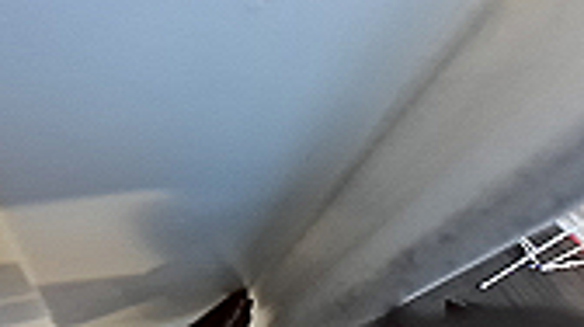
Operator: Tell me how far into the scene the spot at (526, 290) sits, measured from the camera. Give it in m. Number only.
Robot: 1.60
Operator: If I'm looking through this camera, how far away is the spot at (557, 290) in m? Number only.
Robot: 1.69
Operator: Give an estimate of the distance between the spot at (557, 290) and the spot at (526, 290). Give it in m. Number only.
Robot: 0.26
